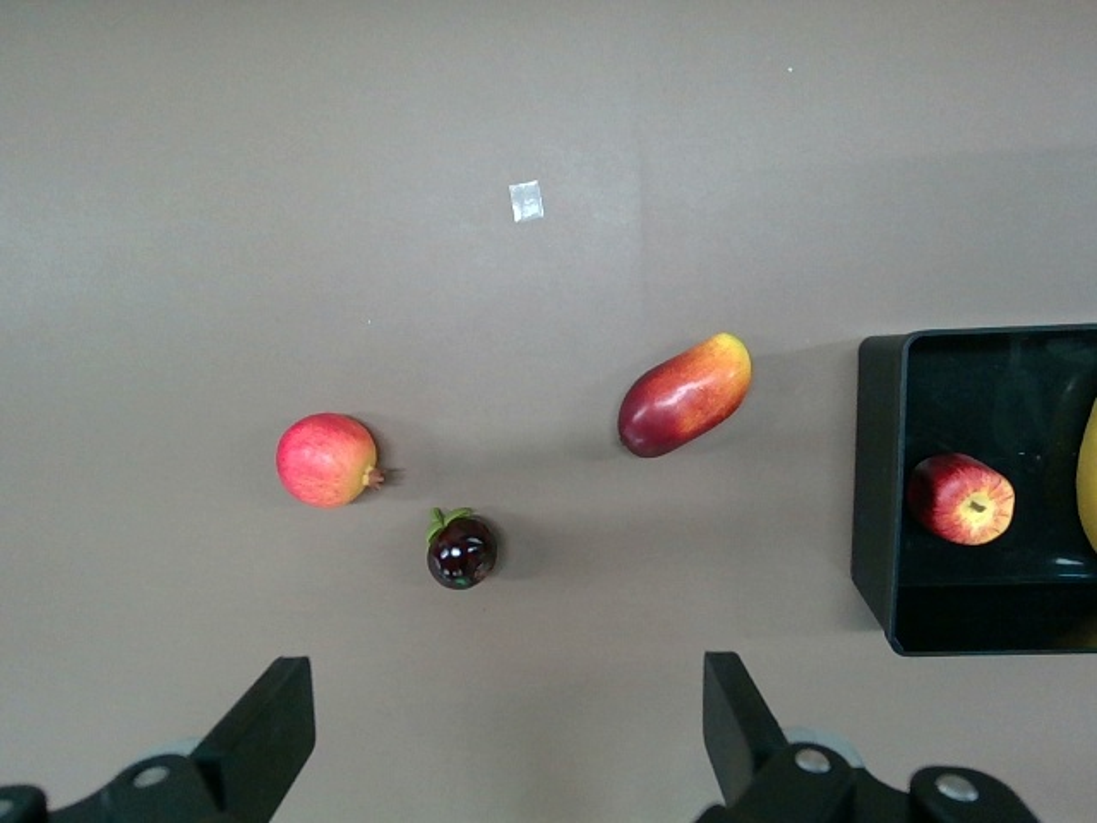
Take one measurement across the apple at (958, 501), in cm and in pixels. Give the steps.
Actual size ≈ 6.4 cm
Edges: (941, 537), (978, 462)
Apparent size = √((978 - 941)² + (537 - 462)²) = 84 px
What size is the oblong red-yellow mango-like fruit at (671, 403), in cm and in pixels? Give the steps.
Actual size ≈ 11.6 cm
Edges: (619, 433), (749, 361)
Apparent size = √((749 - 619)² + (433 - 361)²) = 149 px
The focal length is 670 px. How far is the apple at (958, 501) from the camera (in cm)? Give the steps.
Distance = focal length · actual size / apparent size = 670 · 6.4 / 84 = 51.0 cm
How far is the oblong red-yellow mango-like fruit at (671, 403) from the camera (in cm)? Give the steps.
Distance = focal length · actual size / apparent size = 670 · 11.6 / 149 = 52.2 cm
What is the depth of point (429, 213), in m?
0.546
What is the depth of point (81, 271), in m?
0.571
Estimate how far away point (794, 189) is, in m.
0.528
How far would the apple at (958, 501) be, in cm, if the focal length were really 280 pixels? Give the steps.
Distance = focal length · actual size / apparent size = 280 · 6.4 / 84 = 21.3 cm
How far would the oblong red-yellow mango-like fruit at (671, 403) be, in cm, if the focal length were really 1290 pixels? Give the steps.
Distance = focal length · actual size / apparent size = 1290 · 11.6 / 149 = 100.4 cm
